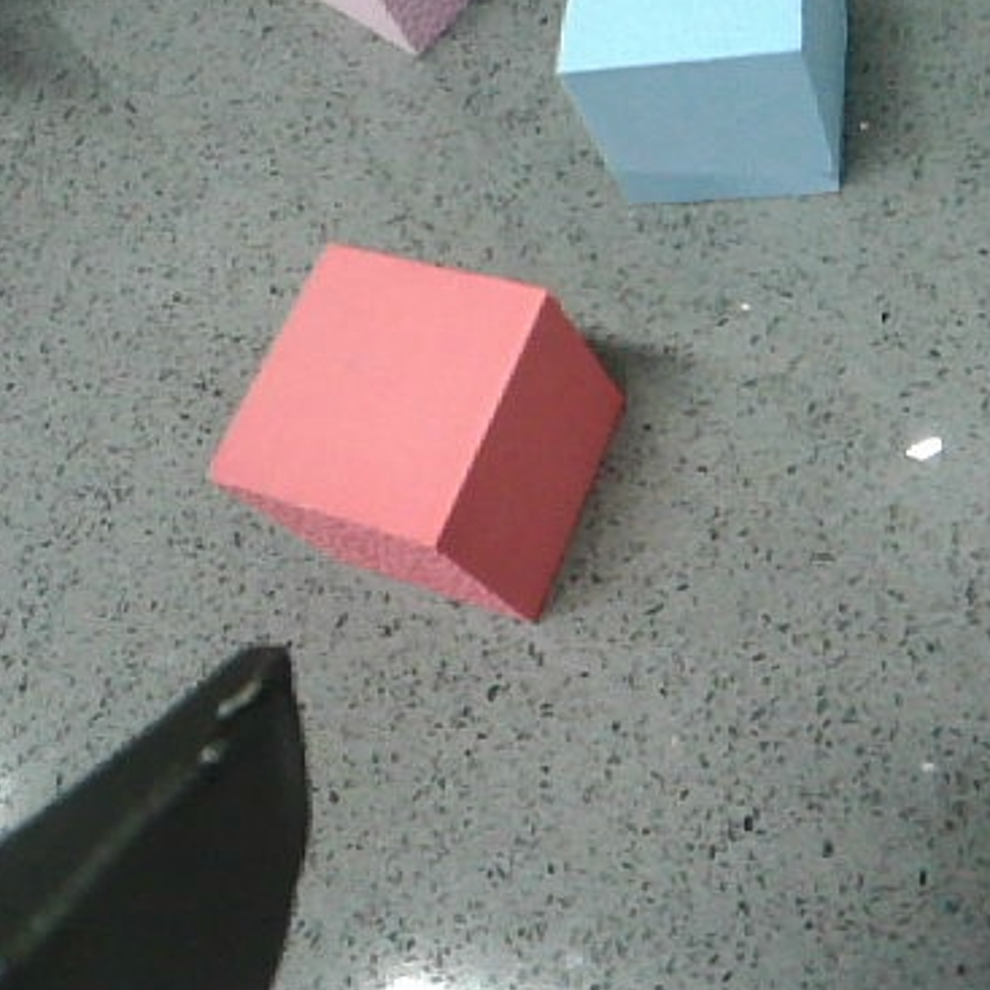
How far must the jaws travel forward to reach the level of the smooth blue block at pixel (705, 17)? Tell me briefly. Estimated 0.220 m.
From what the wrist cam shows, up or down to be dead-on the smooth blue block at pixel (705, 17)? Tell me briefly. Shift up, then it points at the smooth blue block at pixel (705, 17).
